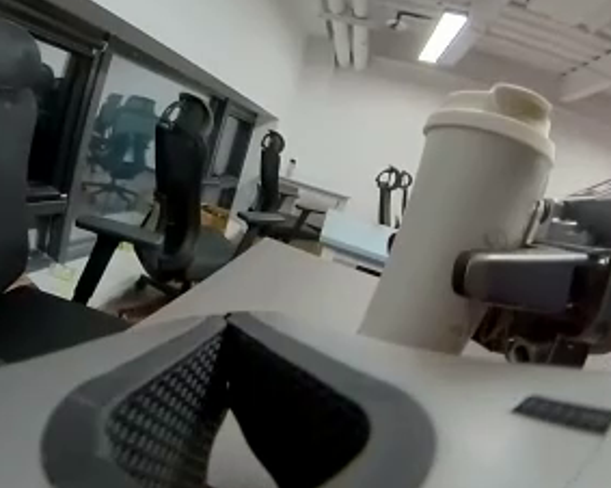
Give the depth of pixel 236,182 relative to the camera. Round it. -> 3.71 m
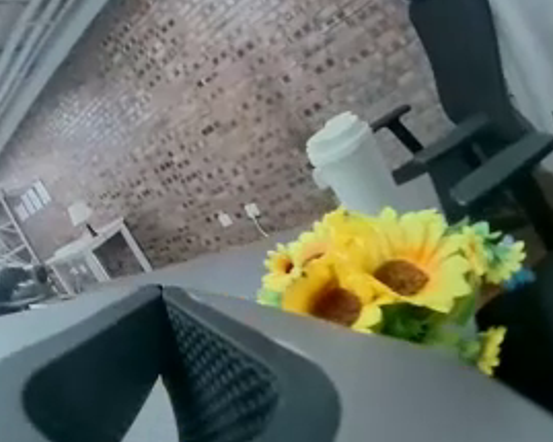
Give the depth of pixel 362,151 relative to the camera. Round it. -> 0.39 m
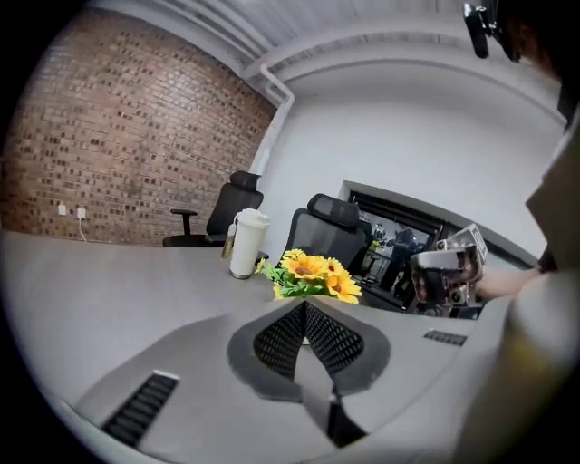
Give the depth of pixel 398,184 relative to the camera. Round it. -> 0.89 m
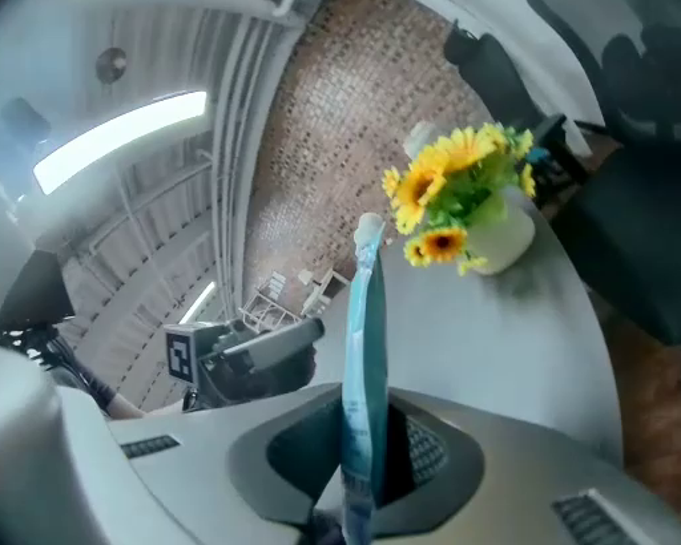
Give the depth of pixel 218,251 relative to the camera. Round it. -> 3.25 m
